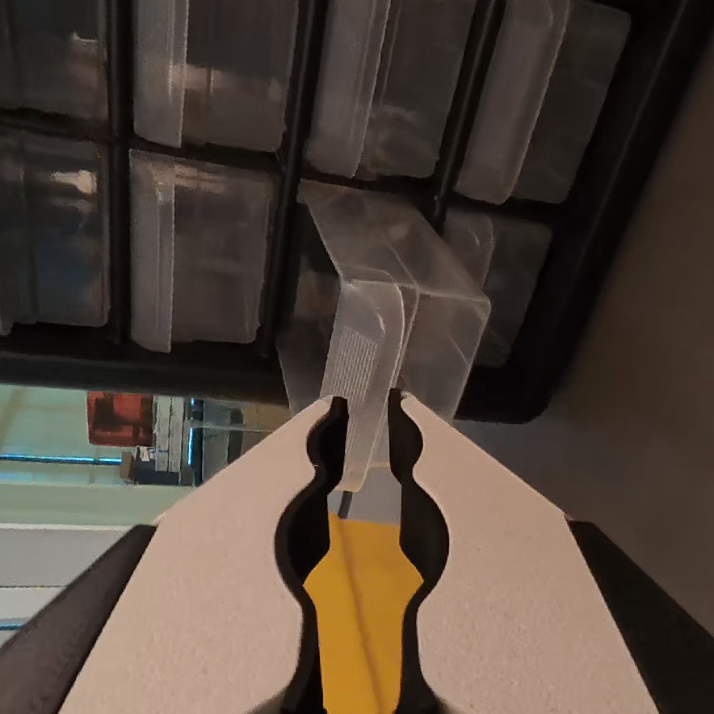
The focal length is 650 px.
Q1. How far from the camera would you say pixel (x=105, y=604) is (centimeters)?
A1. Close to 7.9 cm.

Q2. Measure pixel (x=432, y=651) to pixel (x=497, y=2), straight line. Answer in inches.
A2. My estimate is 6.8 in.

